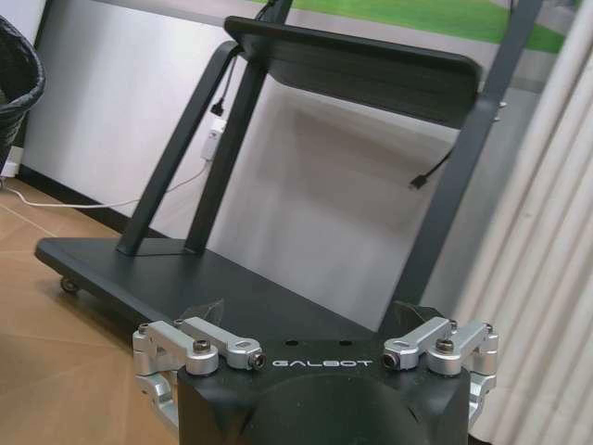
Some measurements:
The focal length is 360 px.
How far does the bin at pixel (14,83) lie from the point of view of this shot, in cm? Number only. 38.5
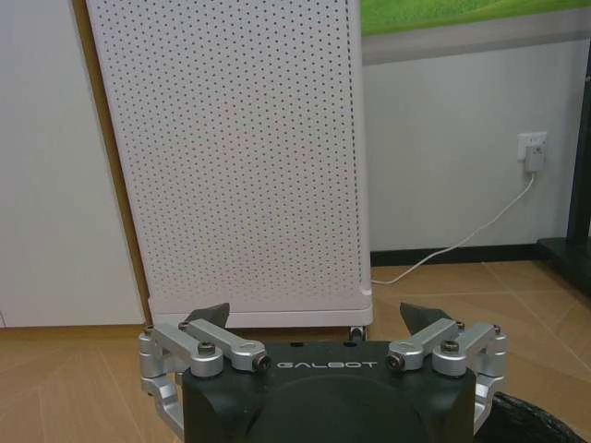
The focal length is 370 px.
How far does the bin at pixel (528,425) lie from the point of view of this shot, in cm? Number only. 32.7
